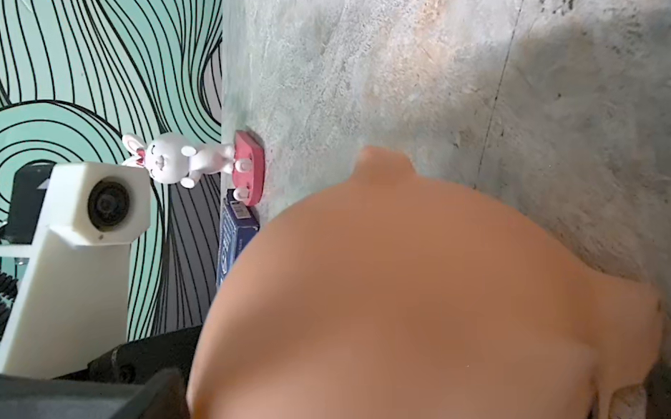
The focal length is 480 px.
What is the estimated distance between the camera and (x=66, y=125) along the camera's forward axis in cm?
60.4

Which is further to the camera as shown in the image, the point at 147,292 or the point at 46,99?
the point at 147,292

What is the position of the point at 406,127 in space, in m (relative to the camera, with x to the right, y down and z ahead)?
(0.034, -0.035, 0.215)

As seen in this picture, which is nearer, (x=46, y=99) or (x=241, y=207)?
(x=241, y=207)

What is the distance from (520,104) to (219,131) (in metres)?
0.55

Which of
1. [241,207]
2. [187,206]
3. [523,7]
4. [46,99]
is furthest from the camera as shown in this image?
[187,206]

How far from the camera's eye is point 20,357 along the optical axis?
0.632 feet

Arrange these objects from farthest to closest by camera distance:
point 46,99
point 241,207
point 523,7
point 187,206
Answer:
1. point 187,206
2. point 46,99
3. point 241,207
4. point 523,7

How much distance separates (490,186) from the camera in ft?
0.56

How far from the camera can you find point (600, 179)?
0.13 metres

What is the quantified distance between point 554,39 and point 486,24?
3.3cm

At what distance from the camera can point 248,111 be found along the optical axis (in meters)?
0.47

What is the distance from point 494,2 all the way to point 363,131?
10.7cm

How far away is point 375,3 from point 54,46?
1.599 feet

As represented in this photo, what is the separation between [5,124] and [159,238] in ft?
0.66

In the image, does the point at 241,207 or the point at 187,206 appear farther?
the point at 187,206

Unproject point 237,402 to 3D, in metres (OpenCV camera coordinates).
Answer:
(-0.016, 0.030, 0.093)

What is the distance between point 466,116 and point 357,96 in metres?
0.09

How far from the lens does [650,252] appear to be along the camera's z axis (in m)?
0.12

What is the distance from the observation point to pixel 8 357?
19.0 cm

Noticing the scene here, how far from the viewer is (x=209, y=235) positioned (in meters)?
0.69

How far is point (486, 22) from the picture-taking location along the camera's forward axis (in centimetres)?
16.4

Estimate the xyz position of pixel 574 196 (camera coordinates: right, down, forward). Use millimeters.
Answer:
(72, -3, 138)
